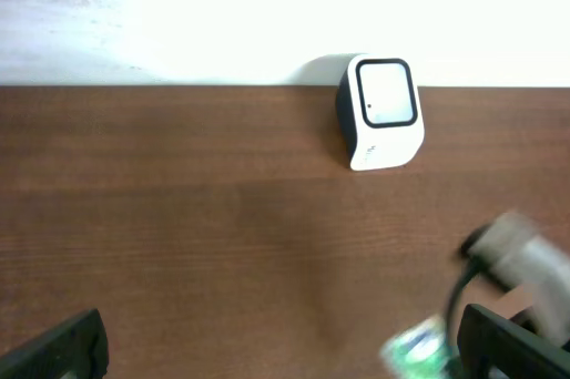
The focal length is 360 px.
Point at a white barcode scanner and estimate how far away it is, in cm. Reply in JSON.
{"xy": [378, 110], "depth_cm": 44.1}
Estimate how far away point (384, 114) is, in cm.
44.1
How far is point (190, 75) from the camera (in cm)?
48.9
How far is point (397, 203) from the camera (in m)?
0.475
